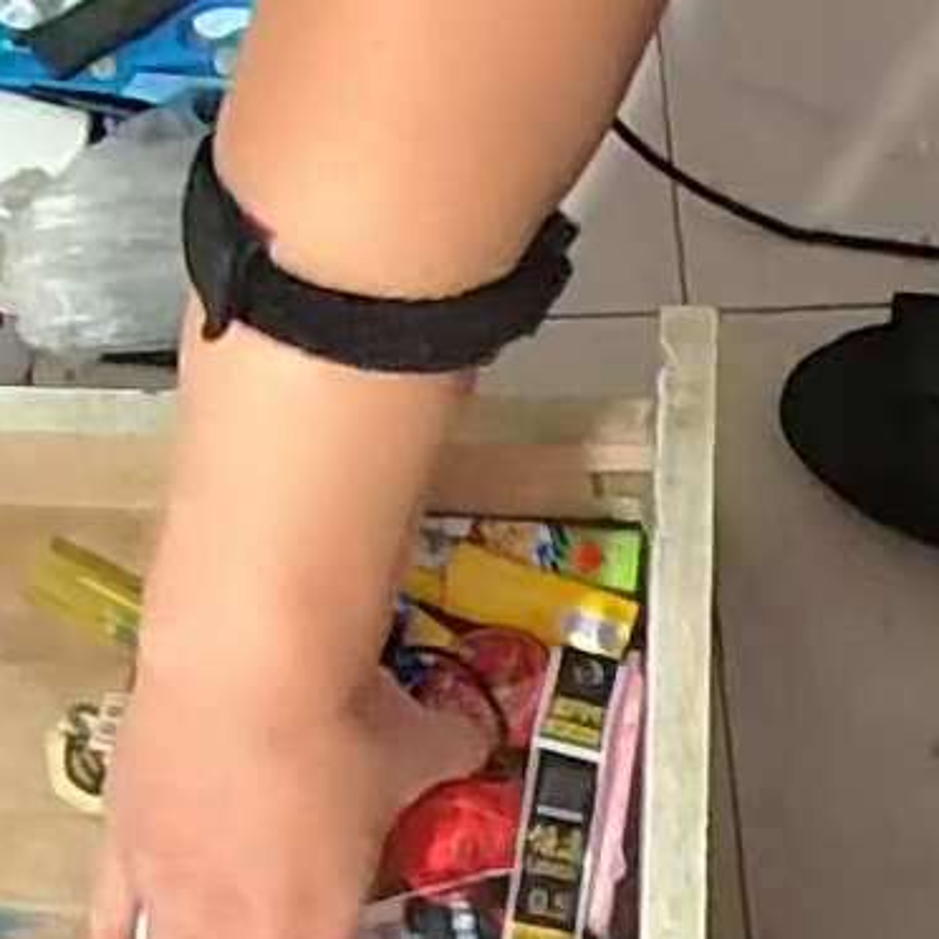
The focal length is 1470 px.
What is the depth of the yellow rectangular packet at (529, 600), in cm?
49.1
